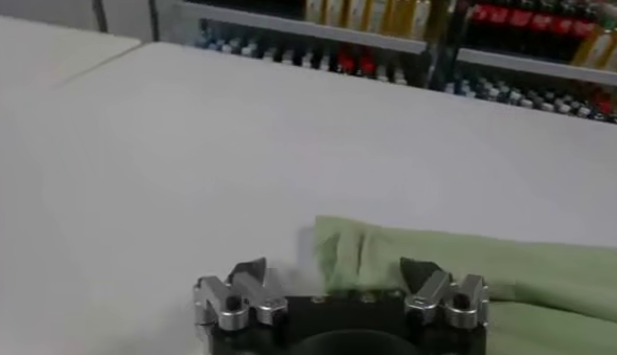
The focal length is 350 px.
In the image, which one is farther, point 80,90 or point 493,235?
point 80,90

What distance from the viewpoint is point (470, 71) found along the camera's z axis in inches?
56.76

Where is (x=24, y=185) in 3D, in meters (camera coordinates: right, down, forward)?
(-0.224, 0.007, 0.274)

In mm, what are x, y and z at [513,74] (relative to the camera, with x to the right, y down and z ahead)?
(879, -438, 1453)

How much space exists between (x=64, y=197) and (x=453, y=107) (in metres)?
0.506

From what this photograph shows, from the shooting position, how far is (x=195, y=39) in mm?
1423

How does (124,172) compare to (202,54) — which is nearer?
(124,172)

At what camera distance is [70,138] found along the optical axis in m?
0.332

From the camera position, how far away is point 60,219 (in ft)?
0.825

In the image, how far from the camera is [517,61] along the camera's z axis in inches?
46.21

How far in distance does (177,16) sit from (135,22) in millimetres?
793

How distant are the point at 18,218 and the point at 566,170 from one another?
557mm

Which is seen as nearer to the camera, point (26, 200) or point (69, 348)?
point (69, 348)

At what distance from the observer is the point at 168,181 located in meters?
0.301

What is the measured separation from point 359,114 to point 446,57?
0.819 metres

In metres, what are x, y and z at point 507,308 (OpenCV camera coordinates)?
(0.140, 0.092, 0.237)

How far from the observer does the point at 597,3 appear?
1.101m

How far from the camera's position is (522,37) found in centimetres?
117.5

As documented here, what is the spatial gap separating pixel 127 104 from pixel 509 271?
42.4cm

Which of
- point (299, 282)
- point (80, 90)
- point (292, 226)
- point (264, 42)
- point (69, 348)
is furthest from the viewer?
point (264, 42)

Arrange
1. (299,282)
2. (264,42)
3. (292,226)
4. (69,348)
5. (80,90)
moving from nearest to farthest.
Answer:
(69,348)
(299,282)
(292,226)
(80,90)
(264,42)

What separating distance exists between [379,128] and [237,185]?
21.3 cm

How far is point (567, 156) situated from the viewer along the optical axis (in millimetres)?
449
